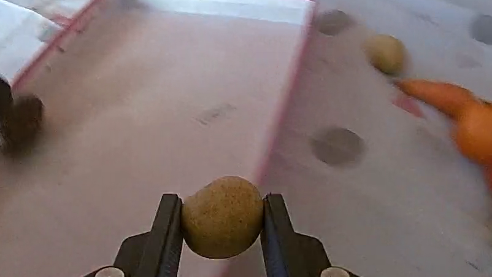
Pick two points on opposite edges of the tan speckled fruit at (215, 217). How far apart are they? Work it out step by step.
Actual span ≈ 2.4 cm
Edge pixels: (181, 217), (262, 217)
Span in the image = 262 − 181 = 81 px
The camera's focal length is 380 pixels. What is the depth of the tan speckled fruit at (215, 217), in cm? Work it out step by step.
Depth = focal length × actual span / span in the image = 380 × 2.4 / 81 = 11.3 cm
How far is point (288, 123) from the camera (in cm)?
22.7
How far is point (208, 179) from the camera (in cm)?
20.6
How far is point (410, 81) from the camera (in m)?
0.233
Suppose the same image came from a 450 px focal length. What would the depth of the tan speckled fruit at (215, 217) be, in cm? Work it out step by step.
Depth = focal length × actual span / span in the image = 450 × 2.4 / 81 = 13.3 cm
